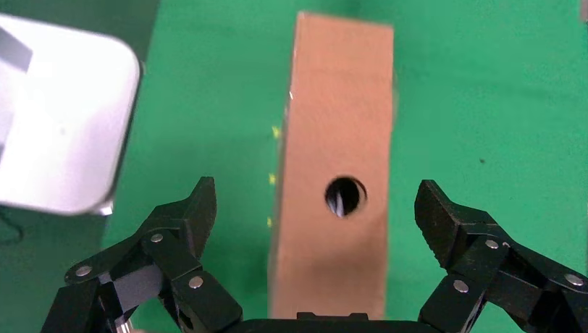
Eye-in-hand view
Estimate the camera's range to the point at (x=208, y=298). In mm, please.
77
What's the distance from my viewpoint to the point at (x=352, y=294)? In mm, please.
137
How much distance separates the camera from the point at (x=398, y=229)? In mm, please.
388
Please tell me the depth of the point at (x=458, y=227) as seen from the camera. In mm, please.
112
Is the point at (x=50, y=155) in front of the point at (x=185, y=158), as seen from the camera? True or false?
False
